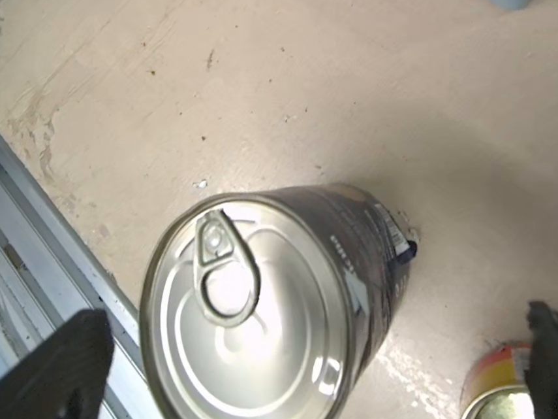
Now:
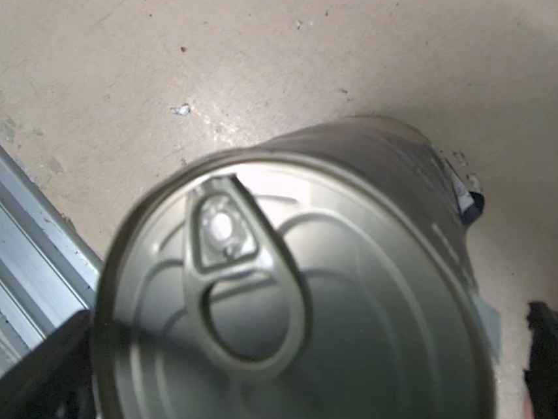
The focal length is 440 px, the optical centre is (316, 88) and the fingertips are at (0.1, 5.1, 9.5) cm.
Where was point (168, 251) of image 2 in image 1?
[184, 256]
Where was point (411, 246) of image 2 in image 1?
[313, 246]
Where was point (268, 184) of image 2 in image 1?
[239, 213]
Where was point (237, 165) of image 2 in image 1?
[224, 204]
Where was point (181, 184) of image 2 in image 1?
[193, 215]
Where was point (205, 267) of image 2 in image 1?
[204, 262]
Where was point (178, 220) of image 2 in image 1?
[191, 237]
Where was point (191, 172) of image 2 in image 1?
[198, 209]
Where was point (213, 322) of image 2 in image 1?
[207, 294]
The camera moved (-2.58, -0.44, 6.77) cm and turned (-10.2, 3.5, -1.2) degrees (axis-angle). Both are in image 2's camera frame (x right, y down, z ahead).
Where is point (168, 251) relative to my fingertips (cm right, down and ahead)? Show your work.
Match in image 1: (184, 256)
Lens distortion: small, but non-square pixels can throw off triangulation
Depth by eye ≈ 8.2 cm
Right of the camera ≈ -2.8 cm
Down from the camera ≈ 2.8 cm
From the fingertips = (right, down, depth) − fingertips = (-2.8, 2.8, 8.2) − (0.1, 5.1, 9.5) = (-2.9, -2.3, -1.3) cm
Would the fingertips close on that exact spot? no
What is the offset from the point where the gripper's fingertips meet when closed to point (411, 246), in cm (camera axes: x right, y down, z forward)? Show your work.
Match in image 1: (313, 246)
Lens distortion: small
With the camera's turn undone = (313, 246) rotated by (10.2, -3.5, 1.2) degrees = (284, 162)
Shift in x = 284 − 411 = -127 px
Pixels from centre = 284 − 316 = -32 px
Depth = (focal length × move right − pixels from centre × move ahead) / shift = (440 × (-2.58) − (-32) × 6.77) / (-127) = (-1135.2 − (-216.64)) / (-127) = -918.56 / (-127) = 7.2 cm
Right of the camera ≈ 1.6 cm
Down from the camera ≈ 2.4 cm
From the fingertips = (right, down, depth) − fingertips = (1.6, 2.4, 7.2) − (0.1, 5.1, 9.5) = (1.5, -2.7, -2.3) cm
Would the fingertips close on that exact spot? no
